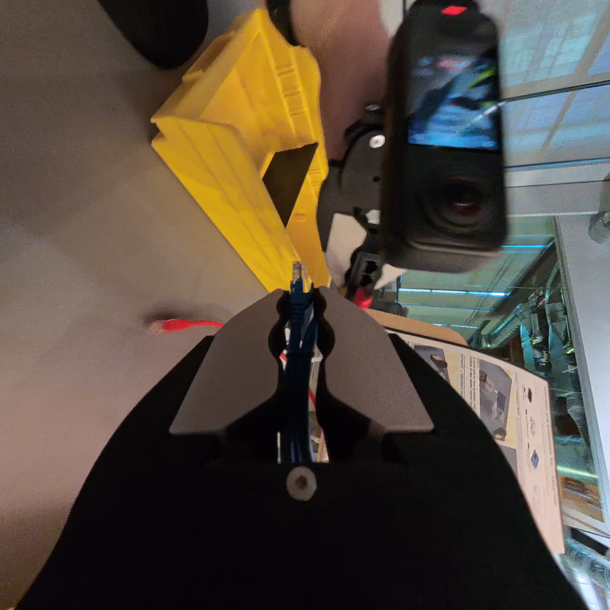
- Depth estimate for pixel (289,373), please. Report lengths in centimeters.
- I'd estimate 11.5 centimeters.
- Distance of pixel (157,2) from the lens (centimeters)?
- Maybe 20.9 centimeters.
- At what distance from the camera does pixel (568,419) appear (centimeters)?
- About 326.5 centimeters from the camera.
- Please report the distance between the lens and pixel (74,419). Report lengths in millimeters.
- The depth is 196 millimeters.
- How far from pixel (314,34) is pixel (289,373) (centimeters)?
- About 21.2 centimeters.
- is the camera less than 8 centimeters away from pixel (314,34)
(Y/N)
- N.
